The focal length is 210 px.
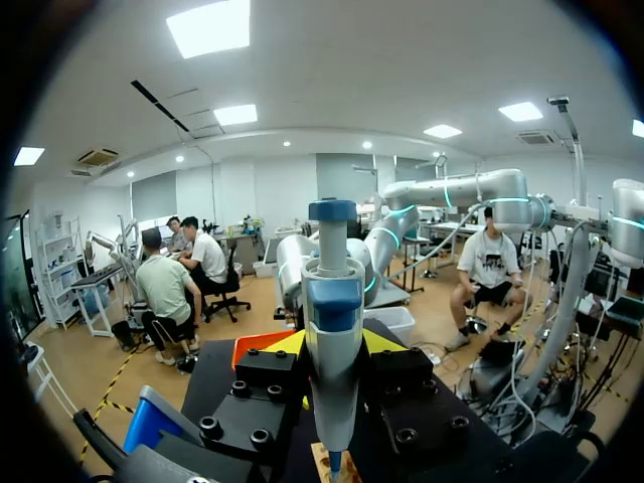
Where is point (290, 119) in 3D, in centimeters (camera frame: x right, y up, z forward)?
(-66.8, 214.1, 292.3)

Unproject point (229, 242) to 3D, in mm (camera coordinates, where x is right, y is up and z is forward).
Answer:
(-1832, 178, 3542)

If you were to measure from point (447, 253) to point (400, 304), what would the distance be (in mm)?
2710

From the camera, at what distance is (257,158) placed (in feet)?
15.360

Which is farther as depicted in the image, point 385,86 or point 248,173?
point 248,173

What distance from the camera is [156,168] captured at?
3.373 m

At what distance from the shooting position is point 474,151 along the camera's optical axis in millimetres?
4448

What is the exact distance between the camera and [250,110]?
224.7cm

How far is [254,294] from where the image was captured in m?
2.925

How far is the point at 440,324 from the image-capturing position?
1894 mm

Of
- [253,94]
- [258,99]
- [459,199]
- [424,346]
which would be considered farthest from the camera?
[258,99]

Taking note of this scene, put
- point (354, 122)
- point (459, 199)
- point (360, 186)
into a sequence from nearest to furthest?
point (459, 199) < point (354, 122) < point (360, 186)

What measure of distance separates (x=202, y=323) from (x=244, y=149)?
11.650ft

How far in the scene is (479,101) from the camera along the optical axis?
1841 mm

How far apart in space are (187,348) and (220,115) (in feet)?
9.219

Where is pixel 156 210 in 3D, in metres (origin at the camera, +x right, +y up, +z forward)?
(-4.566, 1.072, 4.103)

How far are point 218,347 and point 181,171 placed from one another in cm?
543.5

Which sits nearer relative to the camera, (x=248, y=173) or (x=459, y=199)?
(x=459, y=199)

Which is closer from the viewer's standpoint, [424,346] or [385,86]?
[424,346]

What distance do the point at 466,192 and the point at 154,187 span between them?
20.590 feet

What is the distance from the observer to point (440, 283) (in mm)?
2922

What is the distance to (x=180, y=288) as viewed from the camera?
136.1 centimetres

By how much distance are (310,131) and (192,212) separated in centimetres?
348.0
